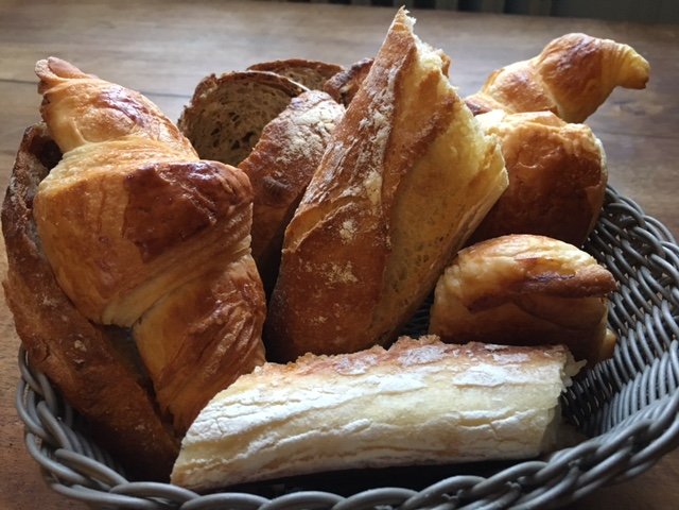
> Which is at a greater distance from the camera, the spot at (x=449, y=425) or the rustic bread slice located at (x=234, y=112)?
the rustic bread slice located at (x=234, y=112)
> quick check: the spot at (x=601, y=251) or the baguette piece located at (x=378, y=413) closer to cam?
the baguette piece located at (x=378, y=413)
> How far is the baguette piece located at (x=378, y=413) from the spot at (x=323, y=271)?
7.7 centimeters
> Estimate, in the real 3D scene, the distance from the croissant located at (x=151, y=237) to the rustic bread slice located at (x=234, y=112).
15.2 centimeters
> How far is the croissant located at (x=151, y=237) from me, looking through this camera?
41.5 centimeters
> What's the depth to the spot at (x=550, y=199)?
47.9 centimeters
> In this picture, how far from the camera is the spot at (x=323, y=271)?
45.2 centimeters
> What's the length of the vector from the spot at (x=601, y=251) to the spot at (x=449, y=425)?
15.7 centimeters
